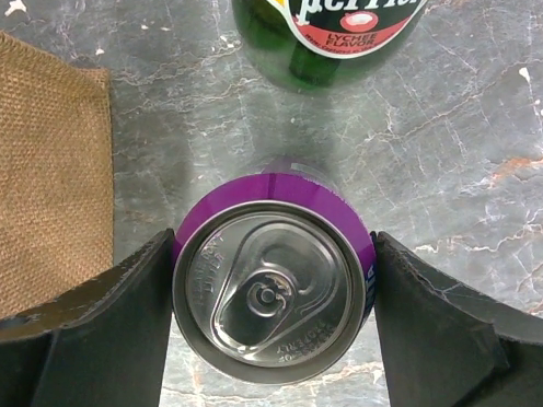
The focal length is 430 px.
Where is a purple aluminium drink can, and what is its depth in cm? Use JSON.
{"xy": [274, 275], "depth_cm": 11.8}
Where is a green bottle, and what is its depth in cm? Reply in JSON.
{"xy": [325, 6], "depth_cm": 10.5}
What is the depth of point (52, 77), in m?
0.169
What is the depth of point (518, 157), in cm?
23.3
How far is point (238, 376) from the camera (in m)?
0.123
